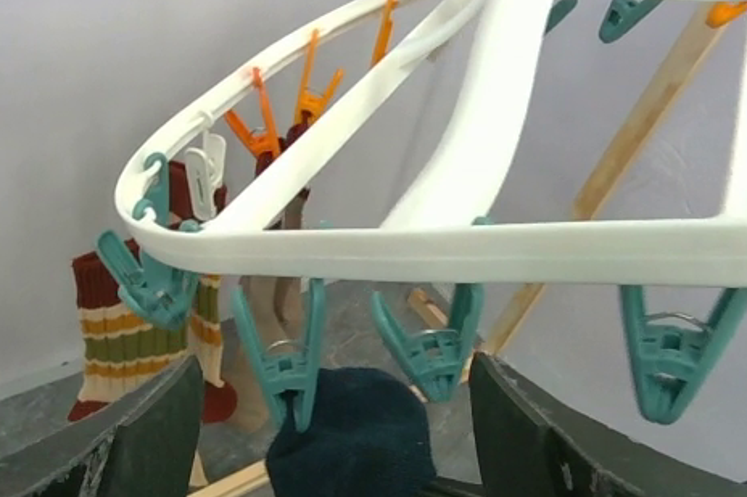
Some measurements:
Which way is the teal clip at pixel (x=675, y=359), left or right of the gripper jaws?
Right.
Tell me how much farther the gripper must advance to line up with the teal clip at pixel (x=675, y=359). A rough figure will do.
0.01 metres.
